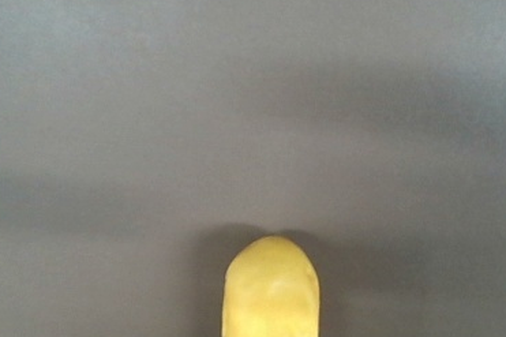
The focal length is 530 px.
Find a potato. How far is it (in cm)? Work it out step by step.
Location: (270, 285)
Edges: (222, 320), (318, 320)
Size in pixels = 318 - 222 = 96 px
Real size ≈ 4.8 cm
Distance = focal length · real size / size in pixels = 530 · 4.8 / 96 = 26.5 cm
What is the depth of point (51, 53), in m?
0.267
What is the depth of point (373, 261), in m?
0.301
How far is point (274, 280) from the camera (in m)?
0.258
